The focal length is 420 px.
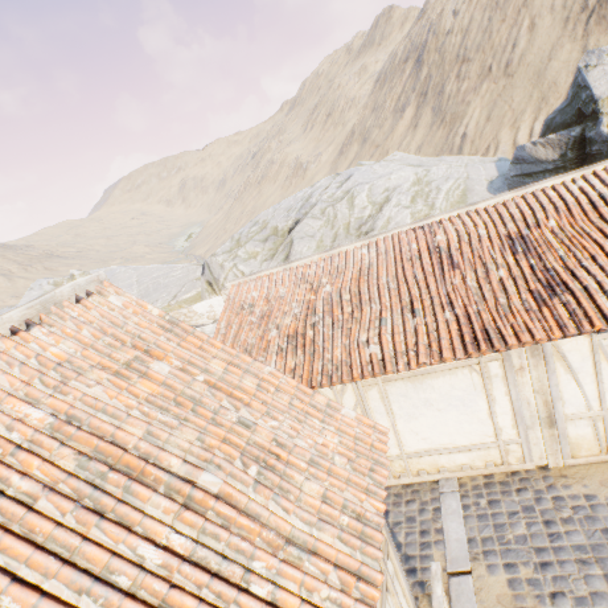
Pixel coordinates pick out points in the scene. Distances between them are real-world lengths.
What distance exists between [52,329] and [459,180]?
2152 cm

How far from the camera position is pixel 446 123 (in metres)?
43.7

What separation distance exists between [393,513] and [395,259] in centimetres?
510

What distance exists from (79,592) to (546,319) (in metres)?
6.44

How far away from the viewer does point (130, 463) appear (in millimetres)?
3426

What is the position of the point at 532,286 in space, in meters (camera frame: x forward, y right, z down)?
(6.90, 3.70, -0.27)

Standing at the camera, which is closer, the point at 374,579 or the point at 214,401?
the point at 374,579

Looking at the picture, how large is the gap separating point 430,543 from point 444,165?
69.9ft

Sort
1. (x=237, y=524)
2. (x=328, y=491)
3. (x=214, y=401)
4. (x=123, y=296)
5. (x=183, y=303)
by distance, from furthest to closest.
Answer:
(x=183, y=303) → (x=123, y=296) → (x=214, y=401) → (x=328, y=491) → (x=237, y=524)

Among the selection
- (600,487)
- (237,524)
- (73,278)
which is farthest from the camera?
(73,278)

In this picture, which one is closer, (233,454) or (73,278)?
(233,454)

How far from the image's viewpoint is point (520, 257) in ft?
24.8

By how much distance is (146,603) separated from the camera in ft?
8.54

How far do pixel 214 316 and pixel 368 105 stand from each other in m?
61.2

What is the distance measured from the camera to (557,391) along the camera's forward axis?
23.5ft

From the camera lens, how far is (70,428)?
3.45 metres

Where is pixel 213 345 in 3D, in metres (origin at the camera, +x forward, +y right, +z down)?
(5.43, -1.17, 0.55)

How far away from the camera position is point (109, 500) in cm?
308

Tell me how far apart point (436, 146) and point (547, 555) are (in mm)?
42718

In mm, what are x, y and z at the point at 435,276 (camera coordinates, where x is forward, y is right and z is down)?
(8088, 2498, -491)

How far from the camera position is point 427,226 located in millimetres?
9537

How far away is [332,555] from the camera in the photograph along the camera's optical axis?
350 cm
